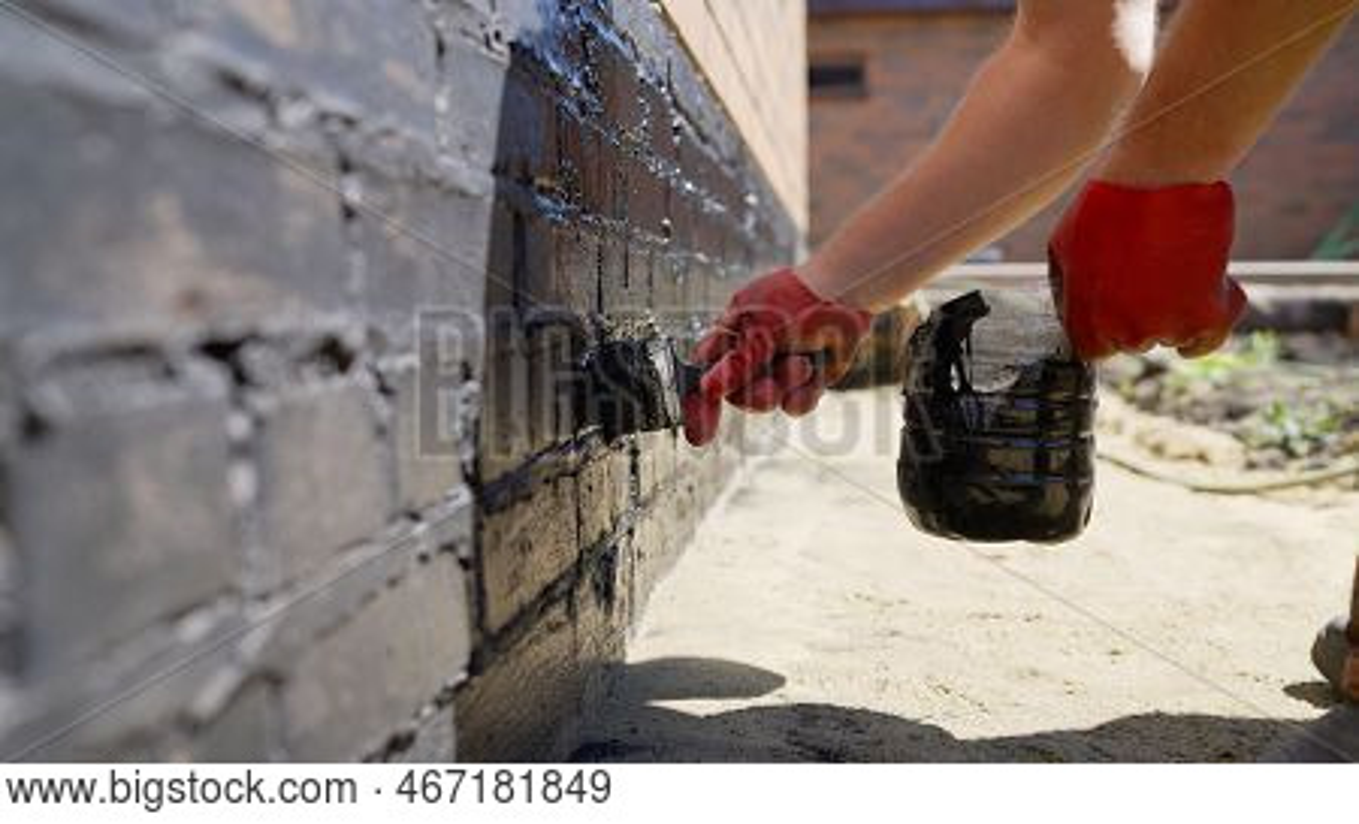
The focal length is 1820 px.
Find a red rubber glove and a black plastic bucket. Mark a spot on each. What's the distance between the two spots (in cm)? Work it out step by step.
Red rubber glove: pixel (1146, 270), depth ~ 111.6 cm
Black plastic bucket: pixel (998, 424), depth ~ 121.1 cm
Gap in the image plane ~ 12.1 cm
Depth gap = 121.1 - 111.6 = 9.5 cm
Straight-line distance = sqrt(gap in the image plane**2 + depth gap**2) = sqrt(12.1**2 + 9.5**2) = 15.4 cm
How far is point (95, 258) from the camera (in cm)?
67.0
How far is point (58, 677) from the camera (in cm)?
66.9
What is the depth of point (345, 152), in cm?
79.0
